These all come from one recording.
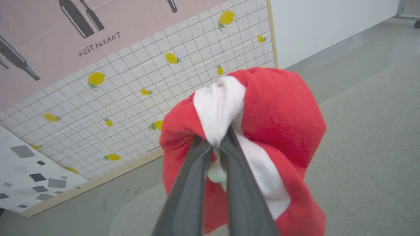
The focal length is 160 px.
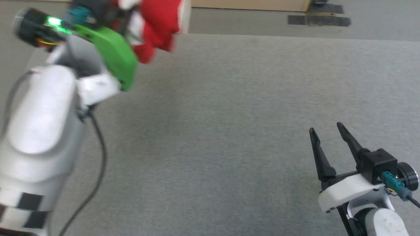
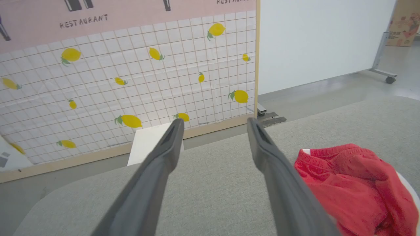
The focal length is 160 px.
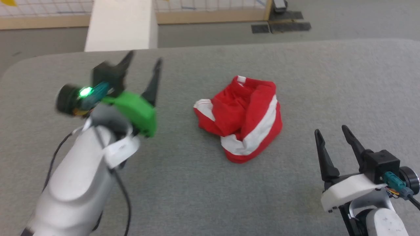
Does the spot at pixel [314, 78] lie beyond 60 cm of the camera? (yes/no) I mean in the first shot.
yes
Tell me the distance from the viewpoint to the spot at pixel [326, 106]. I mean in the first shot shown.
41.4 cm
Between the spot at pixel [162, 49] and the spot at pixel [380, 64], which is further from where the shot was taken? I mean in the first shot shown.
the spot at pixel [380, 64]
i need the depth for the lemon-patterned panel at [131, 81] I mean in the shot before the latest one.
71.0 cm
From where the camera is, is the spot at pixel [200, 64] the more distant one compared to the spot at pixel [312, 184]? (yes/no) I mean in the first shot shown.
yes
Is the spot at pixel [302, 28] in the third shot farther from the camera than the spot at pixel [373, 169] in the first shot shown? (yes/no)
yes
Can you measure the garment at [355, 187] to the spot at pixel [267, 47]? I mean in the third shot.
94.8 cm
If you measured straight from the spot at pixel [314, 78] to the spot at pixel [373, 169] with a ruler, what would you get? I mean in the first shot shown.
93.5 cm
